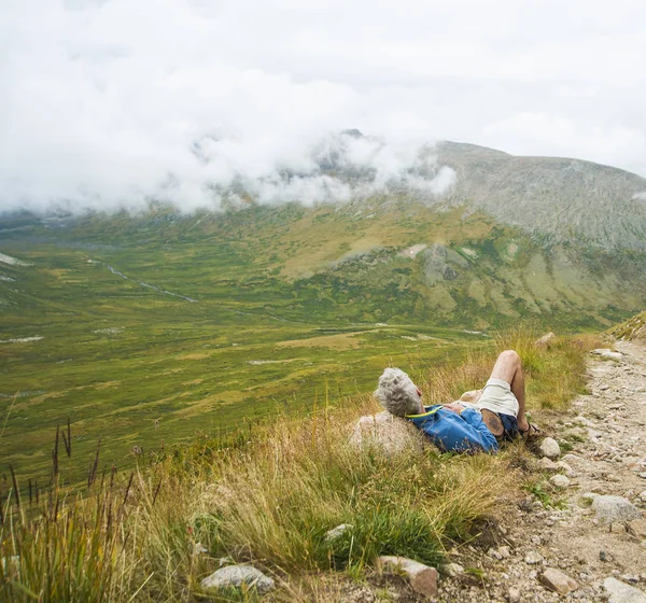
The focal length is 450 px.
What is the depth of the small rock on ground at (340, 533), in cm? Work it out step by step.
Edges: (324, 539), (352, 524)
True size: about 26.8 cm
Size in the image = sqrt((352 - 324)^2 + (539 - 524)^2) = 32 px
Distance from the camera = focal length * true size / size in the image = 450 * 26.8 / 32 = 376.9 cm
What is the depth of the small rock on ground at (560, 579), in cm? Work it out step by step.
Edges: (541, 571), (573, 591)
True size: about 30.2 cm
Size in the image = sqrt((573 - 541)^2 + (591 - 571)^2) = 38 px
Distance from the camera = focal length * true size / size in the image = 450 * 30.2 / 38 = 357.6 cm
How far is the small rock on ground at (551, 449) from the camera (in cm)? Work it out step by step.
Edges: (551, 437), (551, 459)
True size: about 32.2 cm
Size in the image = 459 - 437 = 22 px
Distance from the camera = focal length * true size / size in the image = 450 * 32.2 / 22 = 658.6 cm
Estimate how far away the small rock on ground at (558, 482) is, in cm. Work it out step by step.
Edges: (549, 478), (570, 483)
True size: about 26.4 cm
Size in the image = sqrt((570 - 549)^2 + (483 - 478)^2) = 22 px
Distance from the camera = focal length * true size / size in the image = 450 * 26.4 / 22 = 540.0 cm
